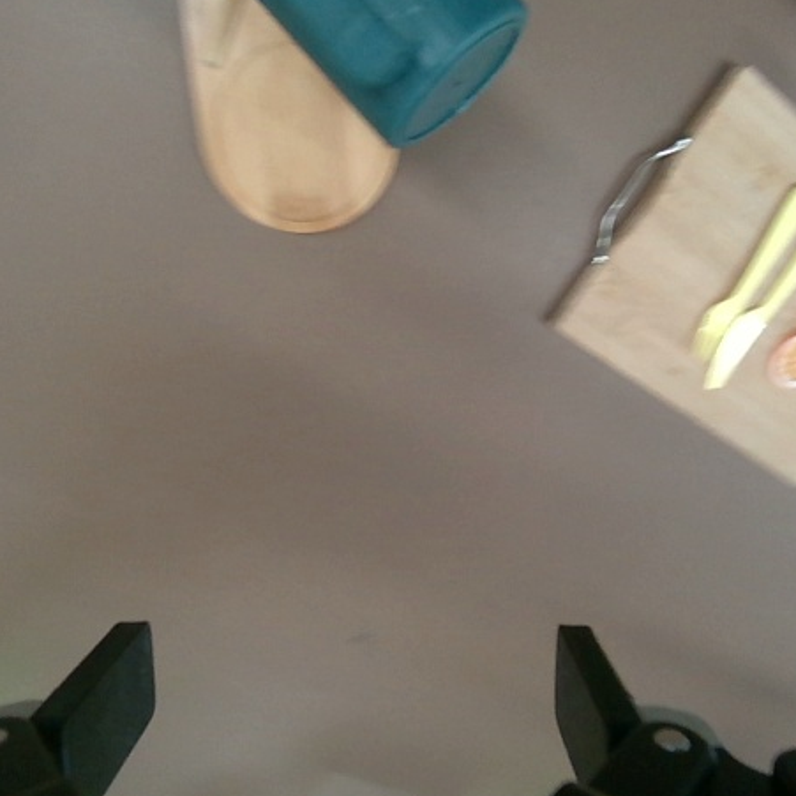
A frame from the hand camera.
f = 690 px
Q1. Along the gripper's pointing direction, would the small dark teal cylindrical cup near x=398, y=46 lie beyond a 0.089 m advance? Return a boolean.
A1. true

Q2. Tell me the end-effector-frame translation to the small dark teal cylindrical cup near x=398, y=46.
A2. 0.010 m right, then 0.209 m up, then 0.157 m forward.

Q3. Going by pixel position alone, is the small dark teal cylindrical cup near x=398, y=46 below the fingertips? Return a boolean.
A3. False.

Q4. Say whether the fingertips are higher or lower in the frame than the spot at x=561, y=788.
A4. Higher.

